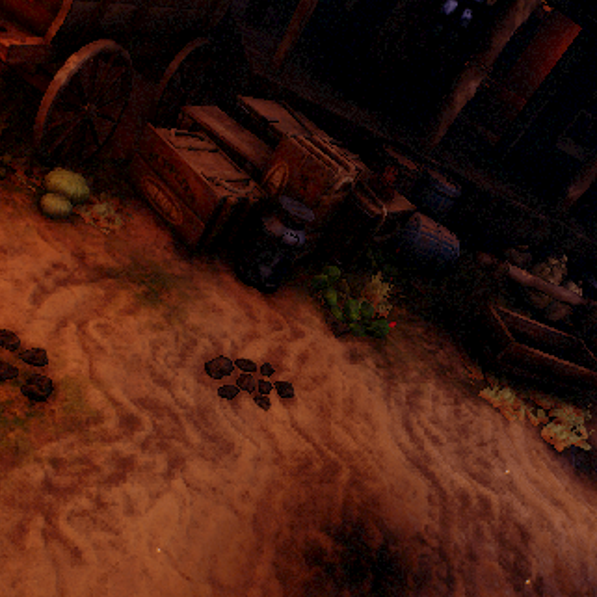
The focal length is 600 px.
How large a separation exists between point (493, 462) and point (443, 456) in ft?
1.83

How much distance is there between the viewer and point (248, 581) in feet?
9.75

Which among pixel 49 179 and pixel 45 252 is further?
pixel 49 179

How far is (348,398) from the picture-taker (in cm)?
468

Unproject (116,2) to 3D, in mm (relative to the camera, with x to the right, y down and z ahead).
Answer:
(-1394, -2229, 4639)

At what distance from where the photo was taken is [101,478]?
9.76ft

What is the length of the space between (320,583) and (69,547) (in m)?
1.37

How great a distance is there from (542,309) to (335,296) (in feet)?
15.5

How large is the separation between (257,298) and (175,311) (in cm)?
92

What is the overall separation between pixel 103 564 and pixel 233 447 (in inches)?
45.6

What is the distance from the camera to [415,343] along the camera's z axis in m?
5.99

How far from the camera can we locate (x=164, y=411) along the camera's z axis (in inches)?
141

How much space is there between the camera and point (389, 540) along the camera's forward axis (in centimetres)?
370

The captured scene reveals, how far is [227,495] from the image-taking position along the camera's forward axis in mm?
3321

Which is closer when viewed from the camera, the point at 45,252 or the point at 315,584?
the point at 315,584

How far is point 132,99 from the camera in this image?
721 centimetres

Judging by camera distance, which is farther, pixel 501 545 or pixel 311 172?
pixel 311 172

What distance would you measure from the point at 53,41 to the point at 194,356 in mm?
2485

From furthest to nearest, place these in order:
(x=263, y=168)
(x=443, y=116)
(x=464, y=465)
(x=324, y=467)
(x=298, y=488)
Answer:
(x=443, y=116) > (x=263, y=168) > (x=464, y=465) > (x=324, y=467) > (x=298, y=488)

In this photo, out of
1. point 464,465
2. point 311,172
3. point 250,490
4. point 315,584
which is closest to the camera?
point 315,584

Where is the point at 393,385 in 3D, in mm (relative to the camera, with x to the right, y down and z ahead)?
(814, 772, 5144)

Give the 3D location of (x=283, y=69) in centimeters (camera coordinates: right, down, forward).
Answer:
(-20, -279, 756)

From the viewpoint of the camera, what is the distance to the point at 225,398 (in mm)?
3922
